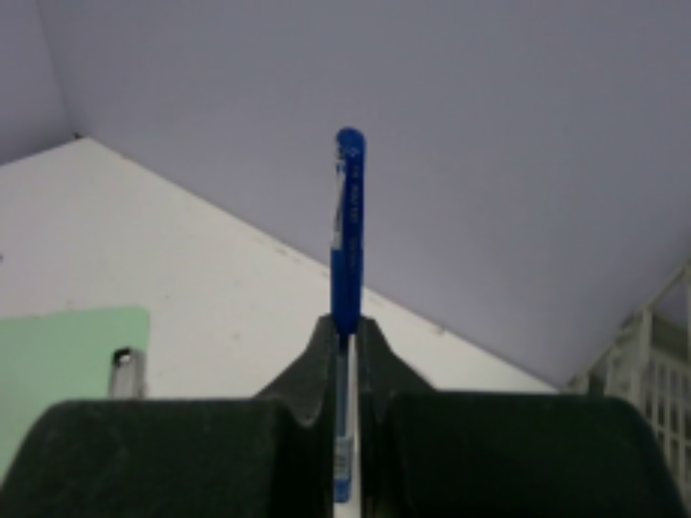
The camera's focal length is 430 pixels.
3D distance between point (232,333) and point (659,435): 40.1 cm
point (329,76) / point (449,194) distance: 16.9 cm
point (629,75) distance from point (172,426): 37.9 cm
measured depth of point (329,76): 42.6 cm
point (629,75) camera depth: 30.7 cm
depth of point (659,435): 33.1 cm
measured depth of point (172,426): 3.3 cm
